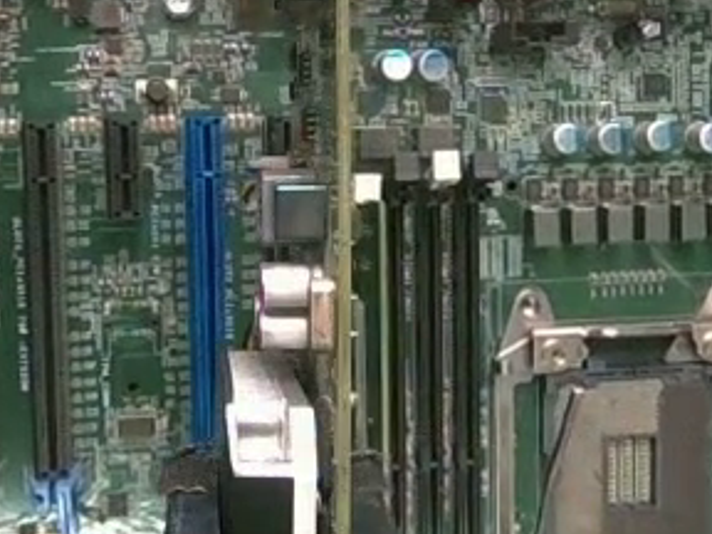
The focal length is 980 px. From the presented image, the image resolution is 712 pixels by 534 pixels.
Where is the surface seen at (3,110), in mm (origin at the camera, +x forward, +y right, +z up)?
(234, -89, 39)

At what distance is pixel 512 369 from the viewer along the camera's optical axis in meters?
0.272

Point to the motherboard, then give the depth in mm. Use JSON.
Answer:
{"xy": [92, 58], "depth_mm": 238}

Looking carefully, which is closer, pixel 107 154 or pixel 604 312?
pixel 107 154

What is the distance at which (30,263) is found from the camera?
9.42 inches

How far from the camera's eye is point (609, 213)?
26.8 centimetres

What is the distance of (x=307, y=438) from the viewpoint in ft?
0.422

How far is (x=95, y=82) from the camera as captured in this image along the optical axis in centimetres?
23.9

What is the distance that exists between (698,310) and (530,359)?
0.050 metres

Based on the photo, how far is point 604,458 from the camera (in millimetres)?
282

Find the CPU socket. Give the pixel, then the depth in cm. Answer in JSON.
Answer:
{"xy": [631, 453], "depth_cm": 28.4}

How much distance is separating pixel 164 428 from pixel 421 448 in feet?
0.225

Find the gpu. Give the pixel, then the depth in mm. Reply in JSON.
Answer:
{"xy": [273, 478], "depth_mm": 122}

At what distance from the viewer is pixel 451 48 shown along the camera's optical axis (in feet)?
0.850

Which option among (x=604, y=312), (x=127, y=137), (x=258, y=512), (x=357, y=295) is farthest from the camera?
(x=604, y=312)

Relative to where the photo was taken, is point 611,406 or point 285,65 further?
point 611,406

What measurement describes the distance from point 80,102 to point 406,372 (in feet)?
0.362

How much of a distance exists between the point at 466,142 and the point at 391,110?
0.87 inches

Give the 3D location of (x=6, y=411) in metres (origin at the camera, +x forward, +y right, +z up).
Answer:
(0.242, -0.089, -0.037)

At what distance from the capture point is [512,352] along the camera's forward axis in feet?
0.894
